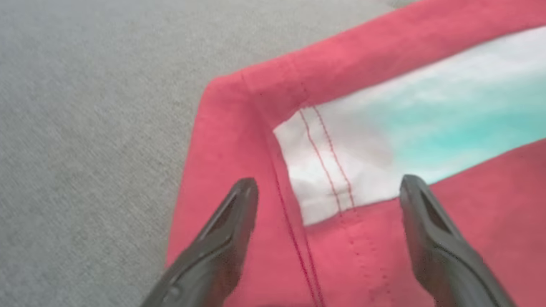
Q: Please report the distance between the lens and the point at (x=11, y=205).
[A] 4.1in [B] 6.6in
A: [B]
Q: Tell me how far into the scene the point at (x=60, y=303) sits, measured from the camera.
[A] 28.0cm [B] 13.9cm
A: [B]
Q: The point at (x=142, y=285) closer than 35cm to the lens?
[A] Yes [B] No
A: [A]
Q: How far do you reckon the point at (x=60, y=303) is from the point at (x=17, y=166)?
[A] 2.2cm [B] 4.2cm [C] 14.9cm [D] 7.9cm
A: [D]
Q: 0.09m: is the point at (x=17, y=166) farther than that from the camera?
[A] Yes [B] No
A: [A]
